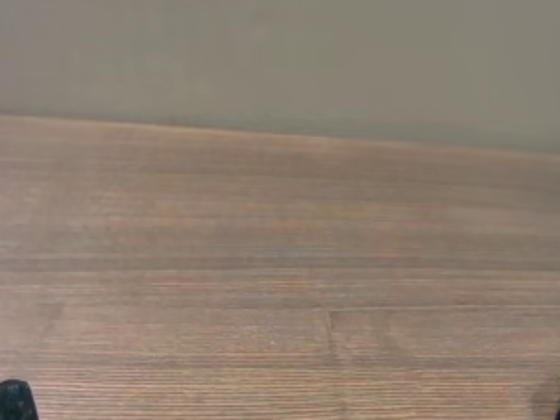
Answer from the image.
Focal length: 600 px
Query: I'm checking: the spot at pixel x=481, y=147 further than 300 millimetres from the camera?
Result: Yes.
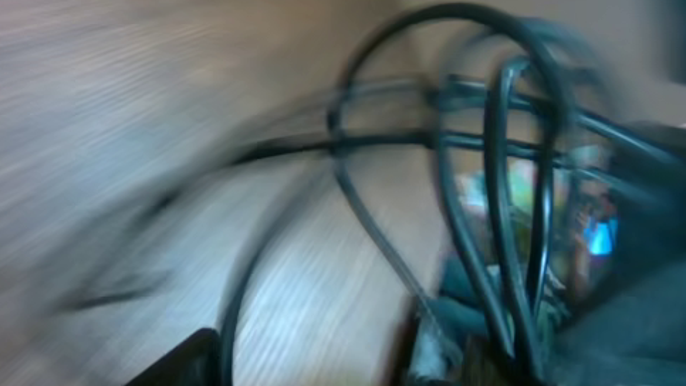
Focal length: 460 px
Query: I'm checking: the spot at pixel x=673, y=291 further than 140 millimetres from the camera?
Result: No.
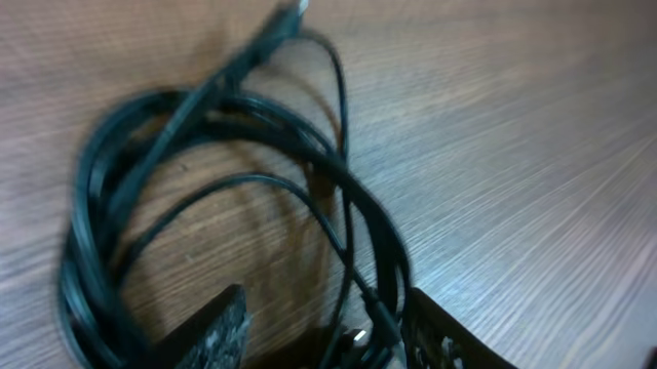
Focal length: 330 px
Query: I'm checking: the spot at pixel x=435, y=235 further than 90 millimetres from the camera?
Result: Yes.
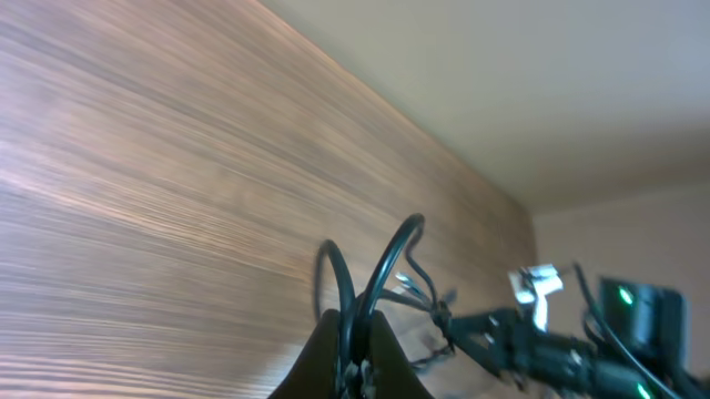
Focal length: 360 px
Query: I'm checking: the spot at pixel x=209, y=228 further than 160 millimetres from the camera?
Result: Yes.
